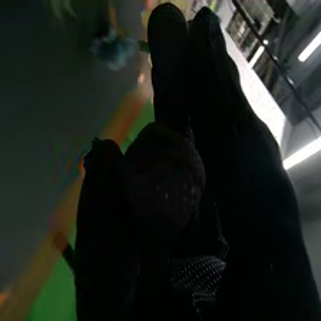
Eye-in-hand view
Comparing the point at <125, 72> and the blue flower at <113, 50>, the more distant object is the point at <125, 72>.
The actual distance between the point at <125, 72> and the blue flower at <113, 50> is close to 9 cm.
